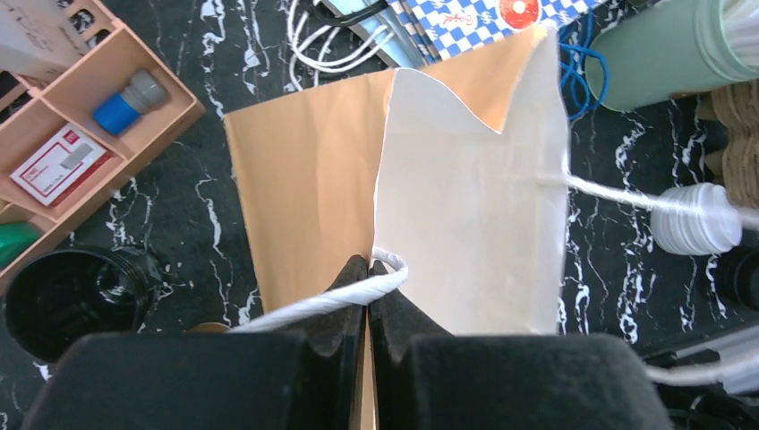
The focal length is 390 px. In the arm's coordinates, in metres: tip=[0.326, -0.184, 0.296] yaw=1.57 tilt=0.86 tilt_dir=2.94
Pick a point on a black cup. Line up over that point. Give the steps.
Black cup: pixel (80, 293)
Spot straight below the gripper: (313, 225)
Error right in the picture: about -0.209 m
Error up in the picture: about -0.055 m
Picture right, in the arm's axes = (cos(yaw), sin(yaw)) = (cos(1.57), sin(1.57)) = (0.001, 1.000)
Picture up, in the arm's axes = (-sin(yaw), cos(yaw)) = (-1.000, 0.001)
Move = error right * picture right + error up * picture up = -0.209 * (0.001, 1.000) + (-0.055) * (-1.000, 0.001) = (0.055, -0.209) m
New position = tip + move = (0.326, -0.184) + (0.055, -0.209) = (0.381, -0.393) m
Length of the move = sqrt(0.055^2 + (-0.209)^2) = 0.216 m
Lined up to begin with (within 0.02 m)? 0.216 >= 0.02, so no
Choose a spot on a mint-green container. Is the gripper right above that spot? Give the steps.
Mint-green container: pixel (668, 53)
Spot straight below the gripper: (313, 225)
Error right in the picture: about 0.345 m
Error up in the picture: about 0.173 m
Picture right, in the arm's axes = (cos(yaw), sin(yaw)) = (cos(1.57), sin(1.57)) = (0.001, 1.000)
Picture up, in the arm's axes = (-sin(yaw), cos(yaw)) = (-1.000, 0.001)
Move = error right * picture right + error up * picture up = 0.345 * (0.001, 1.000) + 0.173 * (-1.000, 0.001) = (-0.173, 0.345) m
New position = tip + move = (0.326, -0.184) + (-0.173, 0.345) = (0.153, 0.161) m
Length of the move = sqrt((-0.173)^2 + 0.345^2) = 0.386 m
Lined up (within 0.02 m)? 0.386 >= 0.02, so no
